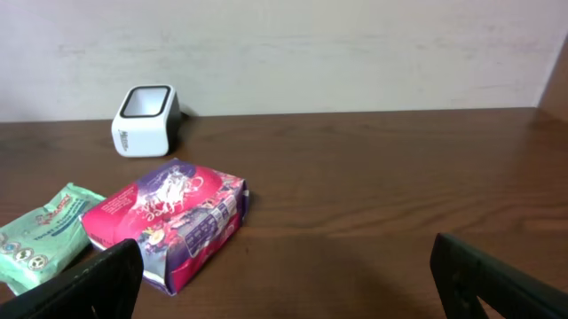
Swinging the camera left or right would put the pink box at <178, 211> closer to the centre of view. Which is it?

left

Where should a text box go to avoid covering the teal packet at <44, 238>, right or left?

right

